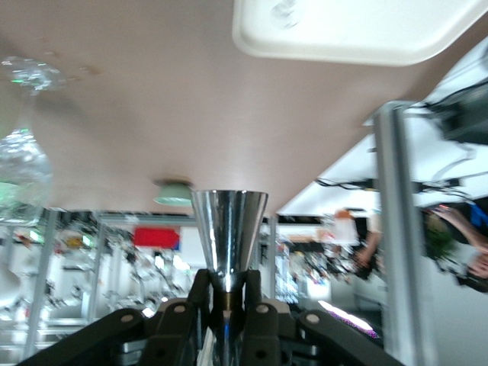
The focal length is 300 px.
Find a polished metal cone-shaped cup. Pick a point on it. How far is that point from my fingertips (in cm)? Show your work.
Where the fingertips would meet: at (227, 297), depth: about 16.4 cm
Polished metal cone-shaped cup: at (229, 215), depth: about 13.6 cm
Forward = object depth - fingertip depth = 13.6 - 16.4 = -2.8 cm
Right of the fingertips: about 0.3 cm
Down from the fingertips: about -4.9 cm
Distance = sqrt(forward^2 + right^2 + down^2) = sqrt((-2.8)^2 + 0.3^2 + (-4.9)^2) = 5.7 cm
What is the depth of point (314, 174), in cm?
82.3
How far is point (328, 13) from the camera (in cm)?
27.8
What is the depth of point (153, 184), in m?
0.98
